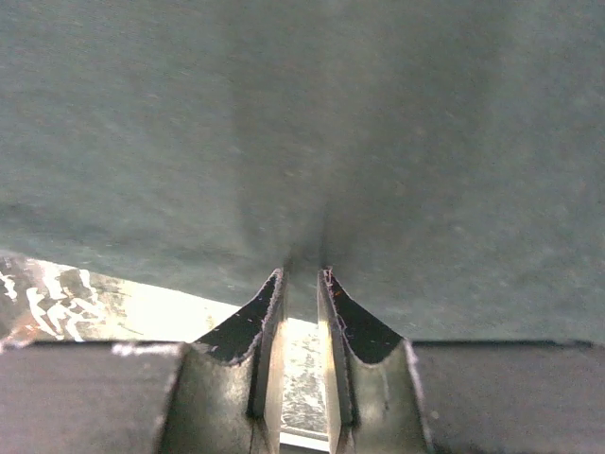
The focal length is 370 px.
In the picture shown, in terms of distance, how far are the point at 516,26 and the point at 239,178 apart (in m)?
0.099

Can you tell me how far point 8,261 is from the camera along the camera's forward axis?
0.194 meters

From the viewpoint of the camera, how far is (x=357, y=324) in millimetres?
92

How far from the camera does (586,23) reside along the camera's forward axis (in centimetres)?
9.7

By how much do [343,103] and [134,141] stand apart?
3.19 inches

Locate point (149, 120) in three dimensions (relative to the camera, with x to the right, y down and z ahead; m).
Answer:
(-0.057, -0.041, 0.135)

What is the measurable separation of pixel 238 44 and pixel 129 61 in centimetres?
4.0

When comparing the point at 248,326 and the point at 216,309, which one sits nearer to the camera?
the point at 248,326

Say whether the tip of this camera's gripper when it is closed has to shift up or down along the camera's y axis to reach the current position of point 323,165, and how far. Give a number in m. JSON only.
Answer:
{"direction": "up", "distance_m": 0.043}

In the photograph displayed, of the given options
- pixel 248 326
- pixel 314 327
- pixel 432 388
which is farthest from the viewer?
pixel 314 327

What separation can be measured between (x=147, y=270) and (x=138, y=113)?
0.076m

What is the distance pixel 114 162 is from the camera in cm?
14.8

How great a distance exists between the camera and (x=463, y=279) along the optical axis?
0.477 ft

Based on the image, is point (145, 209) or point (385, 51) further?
point (145, 209)

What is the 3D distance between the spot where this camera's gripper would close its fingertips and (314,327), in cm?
3.8

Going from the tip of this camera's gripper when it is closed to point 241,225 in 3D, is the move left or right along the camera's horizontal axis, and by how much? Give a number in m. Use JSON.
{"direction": "left", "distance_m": 0.025}

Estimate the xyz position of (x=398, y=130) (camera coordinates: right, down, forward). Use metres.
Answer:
(0.030, -0.033, 0.121)

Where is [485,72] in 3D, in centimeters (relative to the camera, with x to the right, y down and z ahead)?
(5.2, -4.6, 10.7)

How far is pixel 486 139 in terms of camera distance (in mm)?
117

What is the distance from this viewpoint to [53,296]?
7.94 inches

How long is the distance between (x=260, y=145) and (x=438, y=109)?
60mm

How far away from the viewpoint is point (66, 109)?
0.455 ft

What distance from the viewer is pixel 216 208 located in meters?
0.150

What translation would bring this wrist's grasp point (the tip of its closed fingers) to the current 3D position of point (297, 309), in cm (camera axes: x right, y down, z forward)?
(-0.2, 1.7, 2.1)

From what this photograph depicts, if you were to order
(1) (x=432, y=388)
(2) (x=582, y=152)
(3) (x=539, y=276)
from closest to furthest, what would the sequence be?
(1) (x=432, y=388), (2) (x=582, y=152), (3) (x=539, y=276)

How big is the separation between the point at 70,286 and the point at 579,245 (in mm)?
232

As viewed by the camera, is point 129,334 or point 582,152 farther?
point 129,334
